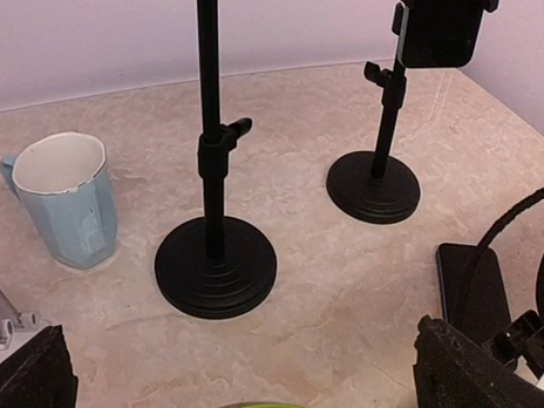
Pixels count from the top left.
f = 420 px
Input: What's the horizontal offset of the mug located at (67, 198) from the tool tip in this view in cm? Roughly is fine.
Output: 13 left
Input: so is the empty stand located at (211, 99) left of the tool tip or what
Output: yep
Input: Give the depth of the empty stand located at (211, 99) relative to the camera. Report lengths in cm. Roughly is fine.
Output: 26
Input: Measured only along the gripper's pointing direction, how far away from the fingertips is the mug located at (67, 198) in cm? Roughly is fine.
Output: 19
